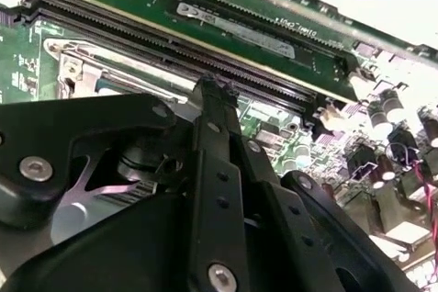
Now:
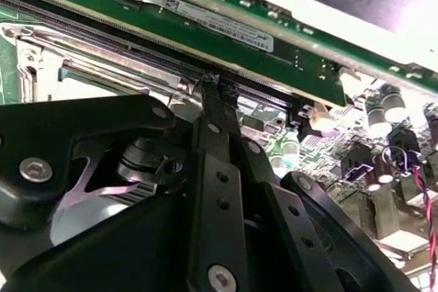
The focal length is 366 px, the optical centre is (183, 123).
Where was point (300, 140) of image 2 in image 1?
[314, 141]
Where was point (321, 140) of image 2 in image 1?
[330, 143]
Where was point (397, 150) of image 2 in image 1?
[398, 146]
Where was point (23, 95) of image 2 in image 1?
hidden
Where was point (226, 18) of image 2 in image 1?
[255, 31]
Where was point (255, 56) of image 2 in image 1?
[279, 61]
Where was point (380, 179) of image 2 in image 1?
[384, 176]
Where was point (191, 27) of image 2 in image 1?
[227, 37]
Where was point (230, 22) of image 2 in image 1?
[259, 33]
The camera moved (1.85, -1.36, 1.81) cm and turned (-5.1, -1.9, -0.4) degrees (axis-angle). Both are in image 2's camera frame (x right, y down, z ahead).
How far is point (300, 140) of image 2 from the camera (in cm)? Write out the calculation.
In image 1: (314, 141)
Lens distortion: small
With the camera's turn undone = (314, 141) rotated by (5.1, 1.9, 0.4) degrees = (328, 109)
Shift in y = 109 - 140 = -31 px
Pixels from centre = 109 - 123 = -14 px
Depth = (focal length * move down - pixels from centre * move ahead) / shift = (366 * (-1.36) - (-14) * 1.81) / (-31) = (-497.76 - (-25.34)) / (-31) = -472.42 / (-31) = 15.2 cm
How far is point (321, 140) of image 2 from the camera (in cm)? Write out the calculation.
In image 1: (330, 143)
Lens distortion: small
With the camera's turn undone = (330, 143) rotated by (5.1, 1.9, 0.4) degrees = (344, 112)
Shift in y = 112 - 140 = -28 px
Pixels from centre = 112 - 123 = -11 px
Depth = (focal length * move down - pixels from centre * move ahead) / shift = (366 * (-1.36) - (-11) * 1.81) / (-28) = (-497.76 - (-19.91)) / (-28) = -477.85 / (-28) = 17.1 cm
